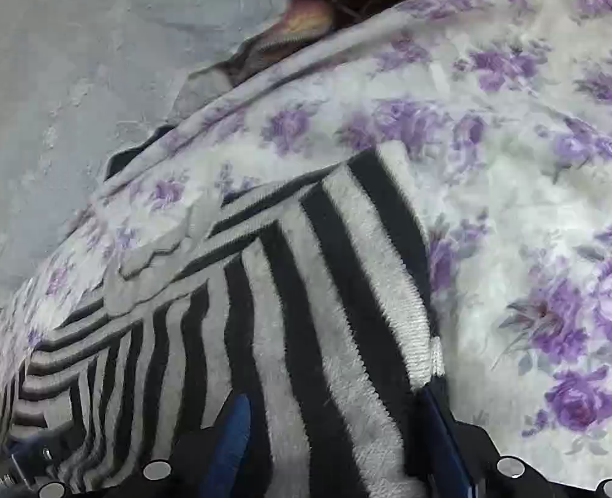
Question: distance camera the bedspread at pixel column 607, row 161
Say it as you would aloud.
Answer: Twelve centimetres

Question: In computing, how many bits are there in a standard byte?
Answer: Eight bits

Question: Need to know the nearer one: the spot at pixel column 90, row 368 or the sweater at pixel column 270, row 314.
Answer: The sweater at pixel column 270, row 314

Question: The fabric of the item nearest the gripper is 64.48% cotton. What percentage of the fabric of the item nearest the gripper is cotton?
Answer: 64.48%

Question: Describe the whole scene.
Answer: A black and pale grey striped knit garment lies on a white cloth printed with purple flowers. Parts of a dark gripper with blue fingers show along the bottom edge. A pale surface and some blurry darker items are visible at the top.

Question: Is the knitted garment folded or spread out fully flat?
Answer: It looks folded, with one part lying over another.

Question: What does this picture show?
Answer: It shows a gripper reaching toward a striped knit garment on a purple floral cloth.

